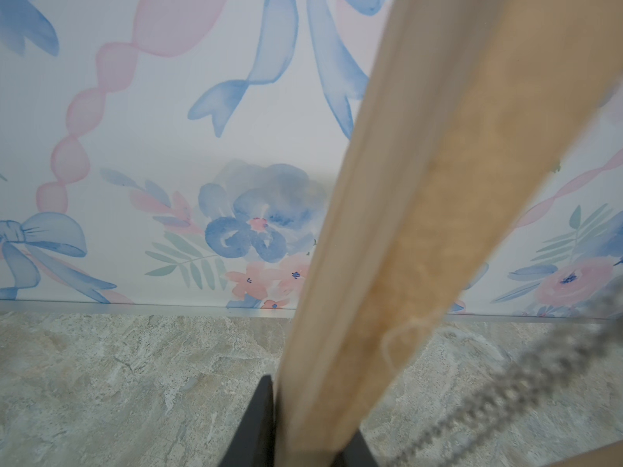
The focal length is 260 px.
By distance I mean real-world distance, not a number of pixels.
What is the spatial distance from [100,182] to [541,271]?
639mm

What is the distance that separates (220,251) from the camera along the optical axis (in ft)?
1.078

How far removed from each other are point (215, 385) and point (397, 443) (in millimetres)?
220

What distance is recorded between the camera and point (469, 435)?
0.329 metres

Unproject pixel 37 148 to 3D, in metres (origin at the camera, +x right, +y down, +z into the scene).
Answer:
(-0.248, -0.072, 0.224)

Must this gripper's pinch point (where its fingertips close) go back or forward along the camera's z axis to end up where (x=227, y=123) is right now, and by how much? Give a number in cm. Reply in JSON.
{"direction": "forward", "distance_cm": 14.5}

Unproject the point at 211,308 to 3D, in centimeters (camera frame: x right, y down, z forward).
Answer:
(-14.5, 10.1, 36.9)

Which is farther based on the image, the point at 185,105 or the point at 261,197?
the point at 261,197

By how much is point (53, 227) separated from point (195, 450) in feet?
0.881

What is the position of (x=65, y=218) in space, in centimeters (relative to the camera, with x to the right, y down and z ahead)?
(-26.6, -1.5, 26.8)

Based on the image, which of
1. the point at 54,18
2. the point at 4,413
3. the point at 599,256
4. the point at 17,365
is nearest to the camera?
the point at 54,18

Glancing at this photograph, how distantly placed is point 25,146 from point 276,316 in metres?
0.324

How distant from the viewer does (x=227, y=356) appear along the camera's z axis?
0.326m

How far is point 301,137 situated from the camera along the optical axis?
25.8 cm

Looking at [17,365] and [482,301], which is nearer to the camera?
[17,365]

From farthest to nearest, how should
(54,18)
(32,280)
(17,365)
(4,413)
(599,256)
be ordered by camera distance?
1. (599,256)
2. (32,280)
3. (17,365)
4. (4,413)
5. (54,18)

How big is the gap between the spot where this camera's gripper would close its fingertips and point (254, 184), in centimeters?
21.9

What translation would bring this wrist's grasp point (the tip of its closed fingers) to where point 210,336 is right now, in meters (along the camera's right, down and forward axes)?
(-0.131, 0.077, 0.246)

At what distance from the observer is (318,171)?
283 mm

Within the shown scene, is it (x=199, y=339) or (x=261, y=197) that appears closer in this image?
(x=261, y=197)

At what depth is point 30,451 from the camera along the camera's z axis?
223 millimetres

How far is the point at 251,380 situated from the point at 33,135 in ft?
1.037

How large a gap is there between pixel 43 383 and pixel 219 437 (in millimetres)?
195

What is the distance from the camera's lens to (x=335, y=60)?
224 millimetres

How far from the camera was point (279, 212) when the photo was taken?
0.308 m

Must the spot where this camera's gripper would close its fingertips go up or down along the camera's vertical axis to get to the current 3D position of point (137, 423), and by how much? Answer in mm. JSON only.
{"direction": "down", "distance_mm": 131}

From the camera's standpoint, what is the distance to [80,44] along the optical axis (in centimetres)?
18.8
